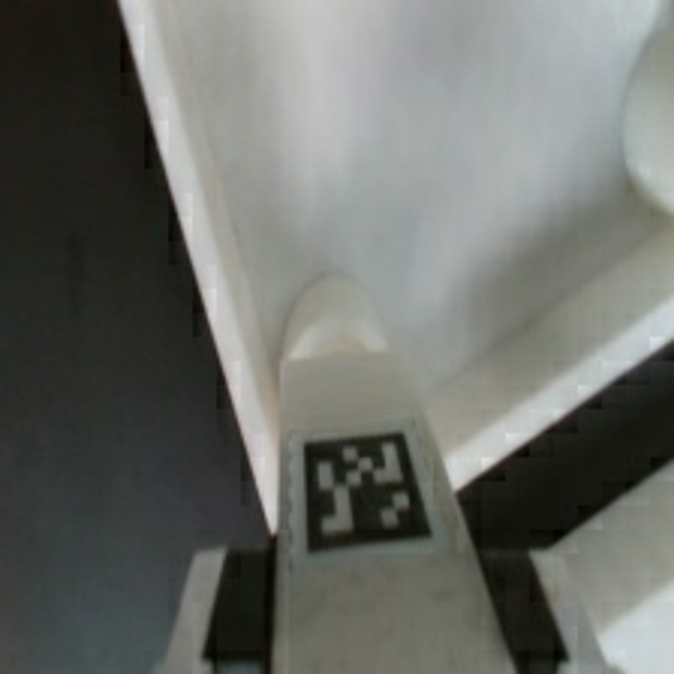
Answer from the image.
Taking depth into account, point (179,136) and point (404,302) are 74 mm apart.
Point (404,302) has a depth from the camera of 154 mm.
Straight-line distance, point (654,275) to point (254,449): 123 mm.
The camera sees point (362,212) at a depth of 148 mm.
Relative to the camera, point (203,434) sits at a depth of 157 mm.
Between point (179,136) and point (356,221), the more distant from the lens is point (356,221).
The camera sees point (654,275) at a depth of 145 mm.
